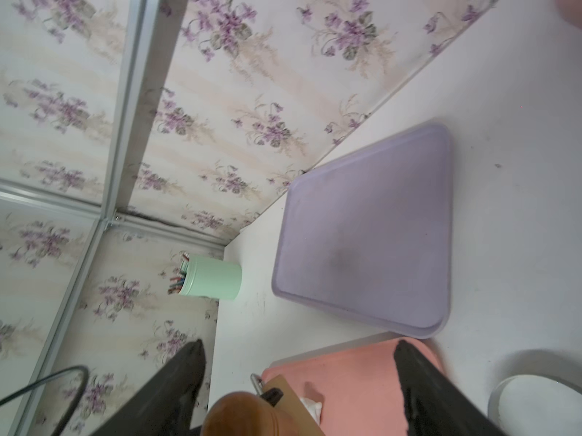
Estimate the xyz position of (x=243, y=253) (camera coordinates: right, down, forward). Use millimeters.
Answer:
(-149, 104, 772)

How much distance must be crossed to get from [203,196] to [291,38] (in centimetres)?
48.4

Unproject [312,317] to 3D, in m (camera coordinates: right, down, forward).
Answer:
(0.040, 0.168, 0.445)

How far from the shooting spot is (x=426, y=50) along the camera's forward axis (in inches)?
16.08

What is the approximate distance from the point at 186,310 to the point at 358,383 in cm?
65.1

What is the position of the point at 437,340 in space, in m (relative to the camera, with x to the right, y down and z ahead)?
(0.165, 0.129, 0.274)

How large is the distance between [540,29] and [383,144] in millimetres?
207

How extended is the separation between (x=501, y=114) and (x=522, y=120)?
2.3cm

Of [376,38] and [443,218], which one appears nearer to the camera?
[443,218]

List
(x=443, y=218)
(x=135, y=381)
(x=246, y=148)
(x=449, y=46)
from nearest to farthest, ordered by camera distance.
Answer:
(x=443, y=218) → (x=449, y=46) → (x=246, y=148) → (x=135, y=381)

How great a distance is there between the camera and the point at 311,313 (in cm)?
45.1

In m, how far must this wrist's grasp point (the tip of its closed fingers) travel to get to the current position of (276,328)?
0.46

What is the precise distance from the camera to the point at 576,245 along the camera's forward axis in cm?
20.9

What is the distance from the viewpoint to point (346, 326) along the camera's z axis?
0.38m

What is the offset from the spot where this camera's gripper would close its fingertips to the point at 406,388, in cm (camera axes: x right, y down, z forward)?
(3.9, 0.5, -1.0)

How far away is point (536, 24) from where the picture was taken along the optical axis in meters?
0.28

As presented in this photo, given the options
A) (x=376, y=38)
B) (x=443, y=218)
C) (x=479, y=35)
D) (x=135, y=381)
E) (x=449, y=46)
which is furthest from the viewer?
(x=135, y=381)

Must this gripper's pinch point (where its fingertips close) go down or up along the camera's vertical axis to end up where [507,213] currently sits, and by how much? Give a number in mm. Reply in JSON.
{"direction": "up", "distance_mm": 55}

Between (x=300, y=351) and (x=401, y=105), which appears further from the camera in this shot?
(x=300, y=351)

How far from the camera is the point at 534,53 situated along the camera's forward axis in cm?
27.3

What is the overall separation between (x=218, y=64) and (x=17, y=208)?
684mm

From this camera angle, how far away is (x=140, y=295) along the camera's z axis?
755 millimetres

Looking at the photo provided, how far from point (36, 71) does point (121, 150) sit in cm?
16.8

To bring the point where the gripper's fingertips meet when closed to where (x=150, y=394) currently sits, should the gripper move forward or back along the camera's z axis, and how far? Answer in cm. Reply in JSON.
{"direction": "back", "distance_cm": 2.7}

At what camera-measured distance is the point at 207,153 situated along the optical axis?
0.61 m

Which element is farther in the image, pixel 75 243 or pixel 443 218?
pixel 75 243

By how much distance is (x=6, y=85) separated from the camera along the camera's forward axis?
46.2 cm
